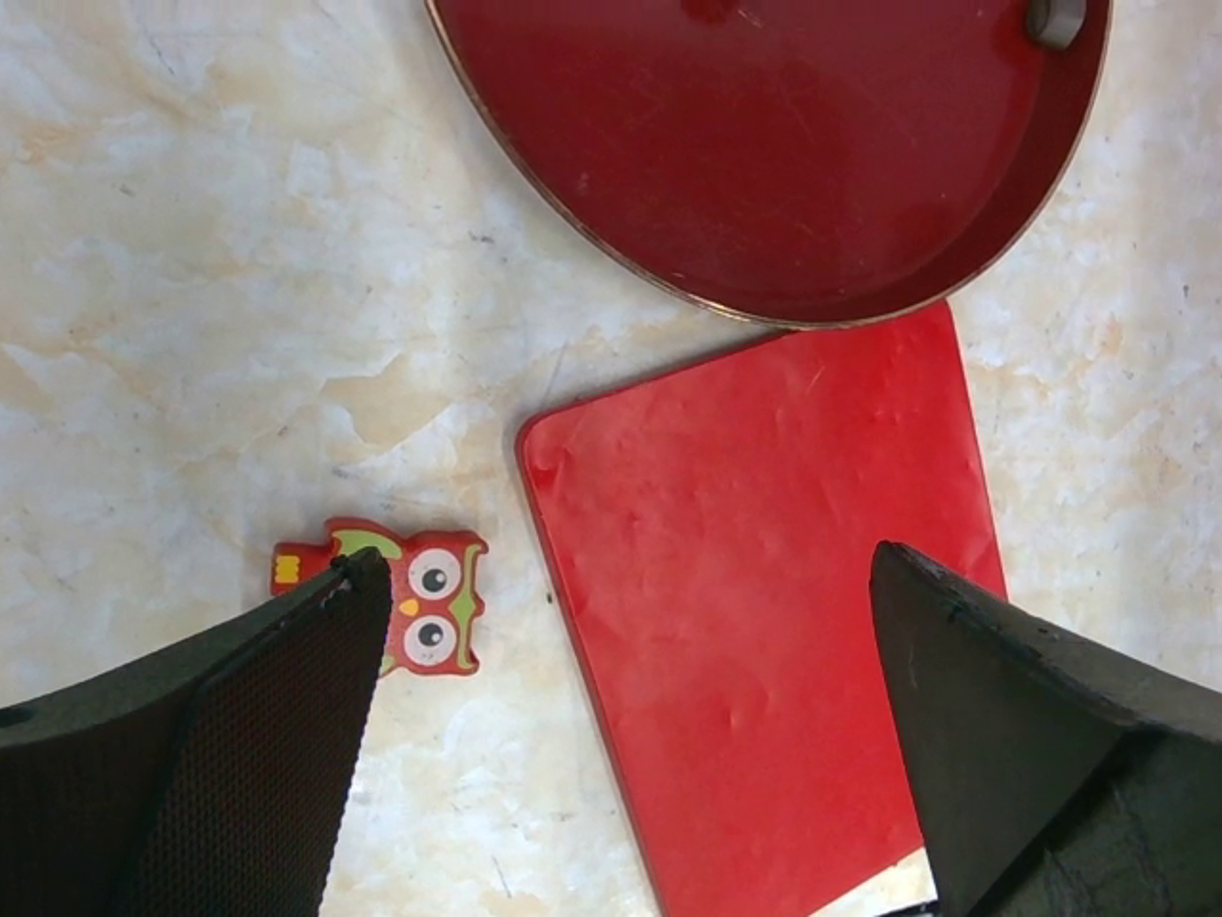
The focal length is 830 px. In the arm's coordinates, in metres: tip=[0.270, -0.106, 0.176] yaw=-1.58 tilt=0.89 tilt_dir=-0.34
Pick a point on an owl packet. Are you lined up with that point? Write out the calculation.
Owl packet: pixel (428, 558)
Going straight down, the gripper lands at: (465, 493)
Offset right in the picture ≈ -0.016 m
Offset up in the picture ≈ -0.020 m
Picture right, in the arm's axes = (cos(yaw), sin(yaw)) = (cos(-1.58), sin(-1.58)) = (-0.009, -1.000)
Picture up, in the arm's axes = (-sin(yaw), cos(yaw)) = (1.000, -0.009)
Move = offset right * picture right + offset up * picture up = -0.016 * (-0.009, -1.000) + (-0.020) * (1.000, -0.009) = (-0.020, 0.016) m
Goal = tip + move = (0.270, -0.106) + (-0.020, 0.016) = (0.250, -0.090) m
Length of the move = sqrt((-0.020)^2 + 0.016^2) = 0.026 m
Lined up (within 0.02 m)? 0.026 >= 0.02, so no
